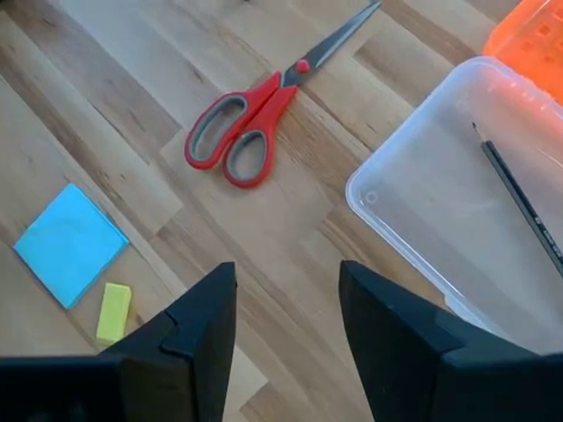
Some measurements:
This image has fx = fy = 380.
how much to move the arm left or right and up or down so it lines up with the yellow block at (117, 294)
Left 12.4 centimeters, down 11.4 centimeters.
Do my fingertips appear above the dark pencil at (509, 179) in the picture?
No.
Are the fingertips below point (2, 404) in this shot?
No.
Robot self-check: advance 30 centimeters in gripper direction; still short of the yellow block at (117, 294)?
No.
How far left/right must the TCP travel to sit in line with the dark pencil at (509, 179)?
Right 16.6 centimeters.
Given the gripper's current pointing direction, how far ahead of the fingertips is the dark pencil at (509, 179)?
16.2 centimeters.
